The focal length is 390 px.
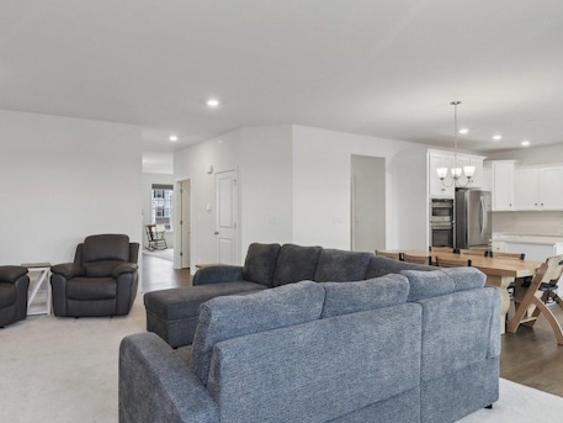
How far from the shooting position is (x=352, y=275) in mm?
3460

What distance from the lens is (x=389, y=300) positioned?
2.12m

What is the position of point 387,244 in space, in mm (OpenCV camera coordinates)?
(1978, 643, 7662)

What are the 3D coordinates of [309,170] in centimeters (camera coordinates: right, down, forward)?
(44, -67, 657)

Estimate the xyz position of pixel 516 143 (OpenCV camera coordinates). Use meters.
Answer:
(4.69, -1.36, 8.47)

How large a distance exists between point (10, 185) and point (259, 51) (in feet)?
13.2

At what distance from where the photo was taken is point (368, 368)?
1.88 m

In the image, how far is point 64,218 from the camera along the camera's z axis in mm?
5391

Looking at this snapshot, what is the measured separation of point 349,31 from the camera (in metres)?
3.18

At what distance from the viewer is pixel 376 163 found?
8.03m

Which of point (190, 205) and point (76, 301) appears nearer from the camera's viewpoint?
point (76, 301)

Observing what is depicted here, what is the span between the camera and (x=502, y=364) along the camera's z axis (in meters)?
3.48

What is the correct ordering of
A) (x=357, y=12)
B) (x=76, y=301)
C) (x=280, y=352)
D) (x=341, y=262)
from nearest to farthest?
(x=280, y=352), (x=357, y=12), (x=341, y=262), (x=76, y=301)

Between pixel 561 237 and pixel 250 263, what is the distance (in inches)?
231

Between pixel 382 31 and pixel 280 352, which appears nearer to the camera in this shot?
pixel 280 352

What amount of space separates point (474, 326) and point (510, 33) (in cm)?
237

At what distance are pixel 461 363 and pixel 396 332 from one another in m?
0.67

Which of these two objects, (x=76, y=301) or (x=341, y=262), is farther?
(x=76, y=301)

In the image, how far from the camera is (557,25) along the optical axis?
325cm

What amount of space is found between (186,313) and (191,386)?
1958 millimetres

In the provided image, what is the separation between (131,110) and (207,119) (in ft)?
3.76

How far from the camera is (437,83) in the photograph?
4.54 meters

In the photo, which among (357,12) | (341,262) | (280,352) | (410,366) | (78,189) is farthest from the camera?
(78,189)
